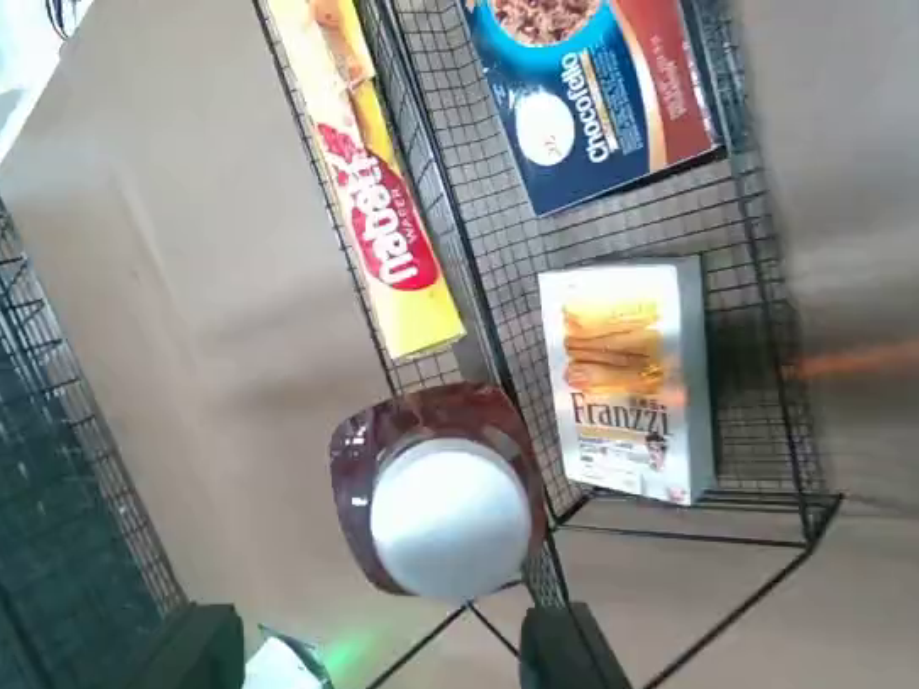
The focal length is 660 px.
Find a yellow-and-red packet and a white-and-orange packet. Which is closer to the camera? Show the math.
Yellow-and-red packet: at (368, 212), depth ≈ 28.4 cm
White-and-orange packet: at (627, 381), depth ≈ 42.5 cm
Compare the depths: 28.4 < 42.5
Closer to the camera: yellow-and-red packet
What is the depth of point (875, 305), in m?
0.359
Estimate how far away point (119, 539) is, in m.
1.618
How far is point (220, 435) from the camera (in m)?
1.000
